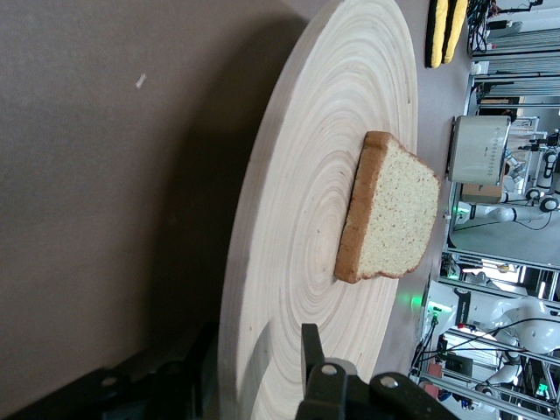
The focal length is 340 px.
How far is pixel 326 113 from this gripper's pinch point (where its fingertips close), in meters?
0.123

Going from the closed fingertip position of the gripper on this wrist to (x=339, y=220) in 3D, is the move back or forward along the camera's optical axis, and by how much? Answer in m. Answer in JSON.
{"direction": "forward", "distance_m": 0.093}

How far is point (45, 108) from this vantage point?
86 millimetres

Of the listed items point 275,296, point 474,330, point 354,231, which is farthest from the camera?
point 474,330

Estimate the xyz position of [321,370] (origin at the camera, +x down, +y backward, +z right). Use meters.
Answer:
(0.054, -0.116, 0.013)

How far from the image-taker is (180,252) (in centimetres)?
13.5

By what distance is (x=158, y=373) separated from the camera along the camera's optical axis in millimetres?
115

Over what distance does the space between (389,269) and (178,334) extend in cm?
21.1

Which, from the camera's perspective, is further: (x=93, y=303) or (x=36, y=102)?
(x=93, y=303)

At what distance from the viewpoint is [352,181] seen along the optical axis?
0.869 ft

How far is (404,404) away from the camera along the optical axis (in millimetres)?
96

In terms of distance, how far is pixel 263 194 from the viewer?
0.320 ft

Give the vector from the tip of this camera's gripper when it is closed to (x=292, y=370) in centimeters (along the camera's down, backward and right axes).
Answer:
(3.0, -3.5, 1.6)

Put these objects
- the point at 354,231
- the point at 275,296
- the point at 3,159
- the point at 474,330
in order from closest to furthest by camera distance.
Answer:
the point at 3,159 < the point at 275,296 < the point at 354,231 < the point at 474,330

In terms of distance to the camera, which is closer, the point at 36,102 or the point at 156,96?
the point at 36,102

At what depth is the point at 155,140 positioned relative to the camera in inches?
4.59

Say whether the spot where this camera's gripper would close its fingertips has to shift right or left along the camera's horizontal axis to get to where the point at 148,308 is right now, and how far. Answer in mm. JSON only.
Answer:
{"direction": "left", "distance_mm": 39}

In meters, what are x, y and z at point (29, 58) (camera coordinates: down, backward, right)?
(-0.037, -0.081, -0.061)

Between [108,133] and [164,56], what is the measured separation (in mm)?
35

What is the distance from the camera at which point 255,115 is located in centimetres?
16.5

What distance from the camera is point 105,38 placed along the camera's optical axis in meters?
0.096

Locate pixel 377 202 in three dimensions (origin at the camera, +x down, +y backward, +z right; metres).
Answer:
(-0.009, -0.261, 0.073)

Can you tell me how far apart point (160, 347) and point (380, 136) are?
0.667ft

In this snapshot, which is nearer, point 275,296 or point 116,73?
point 116,73

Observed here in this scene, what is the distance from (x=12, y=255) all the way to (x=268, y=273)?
9.3cm

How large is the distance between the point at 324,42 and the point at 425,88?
0.559 metres

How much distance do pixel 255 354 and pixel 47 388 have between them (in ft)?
0.225
